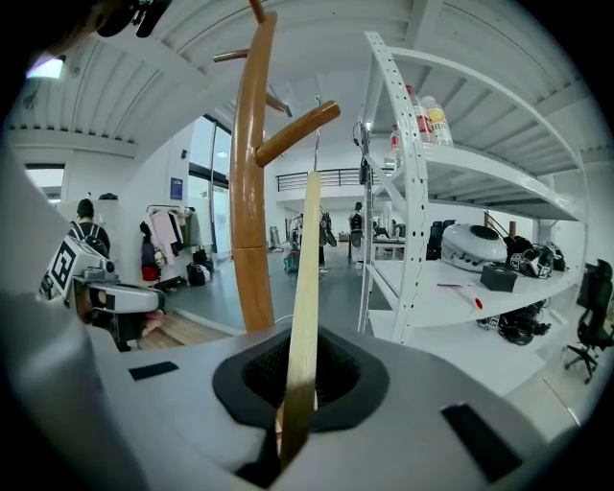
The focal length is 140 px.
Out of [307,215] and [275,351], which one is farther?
[307,215]

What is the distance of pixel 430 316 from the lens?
0.309 m

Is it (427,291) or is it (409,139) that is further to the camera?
(427,291)

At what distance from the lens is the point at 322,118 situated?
9.9cm

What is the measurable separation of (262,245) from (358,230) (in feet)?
11.100

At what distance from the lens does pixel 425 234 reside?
0.906 feet

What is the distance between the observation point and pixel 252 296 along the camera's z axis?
131mm

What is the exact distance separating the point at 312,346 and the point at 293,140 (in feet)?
0.507

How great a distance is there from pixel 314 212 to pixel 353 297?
2016mm

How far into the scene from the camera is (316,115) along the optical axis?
97 mm

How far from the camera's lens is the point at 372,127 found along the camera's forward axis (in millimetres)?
650

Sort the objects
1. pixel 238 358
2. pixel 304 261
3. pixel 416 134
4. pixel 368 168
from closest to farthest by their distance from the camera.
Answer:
pixel 238 358
pixel 304 261
pixel 416 134
pixel 368 168

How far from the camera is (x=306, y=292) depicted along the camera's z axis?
8.7 cm

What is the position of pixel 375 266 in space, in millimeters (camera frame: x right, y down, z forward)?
(397, 94, 793)

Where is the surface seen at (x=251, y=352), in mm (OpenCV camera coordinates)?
(-27, 49, 58)

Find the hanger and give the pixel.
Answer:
(309,250)

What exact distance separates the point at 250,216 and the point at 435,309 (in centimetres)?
51.3

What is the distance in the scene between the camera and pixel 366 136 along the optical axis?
0.712 meters
